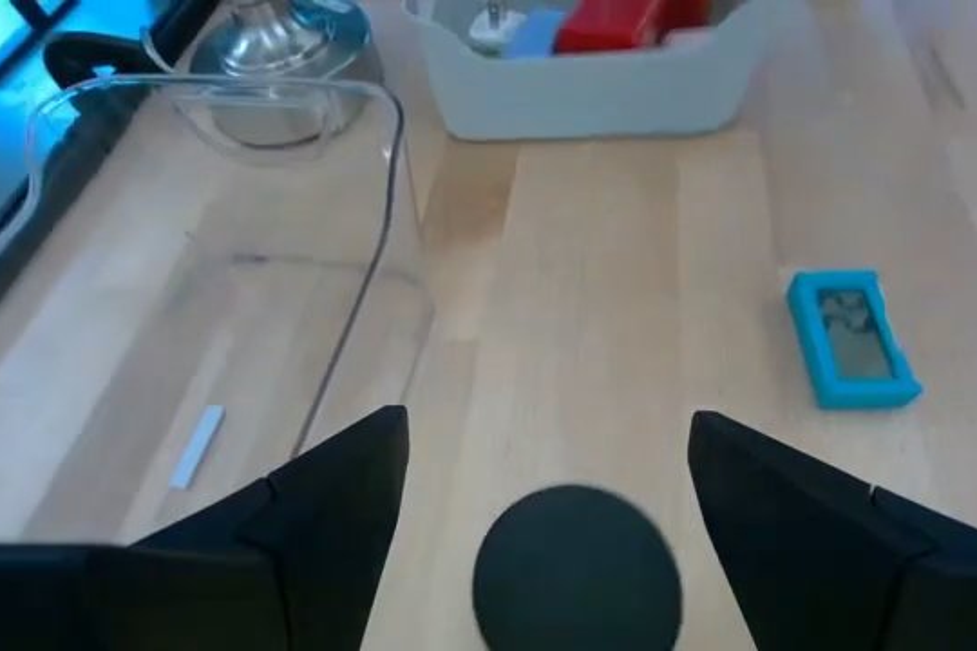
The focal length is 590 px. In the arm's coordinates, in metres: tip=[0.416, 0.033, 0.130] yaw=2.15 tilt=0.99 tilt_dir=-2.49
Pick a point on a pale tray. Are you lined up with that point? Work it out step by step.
Pale tray: pixel (578, 91)
Spot straight below the gripper: (558, 596)
Error right in the picture ≈ 0.027 m
Error up in the picture ≈ 0.252 m
Picture right, in the arm's axes = (cos(yaw), sin(yaw)) = (cos(2.15), sin(2.15)) = (-0.547, 0.837)
Picture up, in the arm's axes = (-sin(yaw), cos(yaw)) = (-0.837, -0.547)
Move = error right × picture right + error up × picture up = 0.027 × (-0.547, 0.837) + 0.252 × (-0.837, -0.547) = (-0.226, -0.115) m
Target = tip + move = (0.416, 0.033) + (-0.226, -0.115) = (0.190, -0.082) m
Distance to move = √((-0.226)² + (-0.115)²) = 0.254 m
Lined up (within 0.02 m)? 0.254 ≥ 0.02, so no
